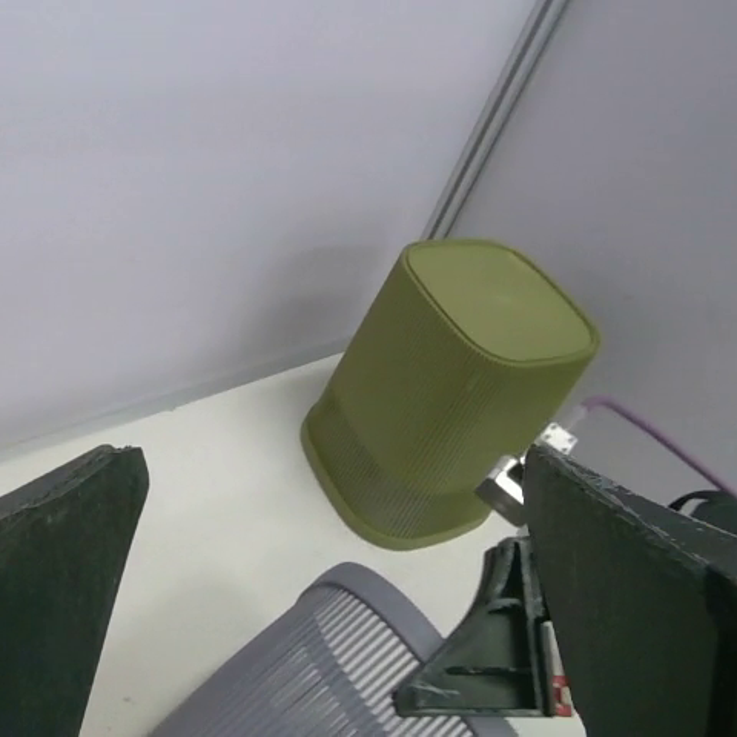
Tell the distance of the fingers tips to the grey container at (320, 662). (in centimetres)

~33.6 centimetres

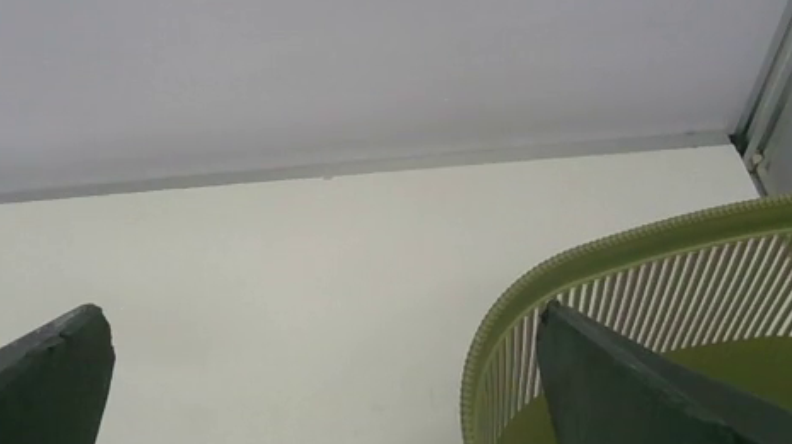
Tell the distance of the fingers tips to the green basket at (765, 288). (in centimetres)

~31.6 centimetres

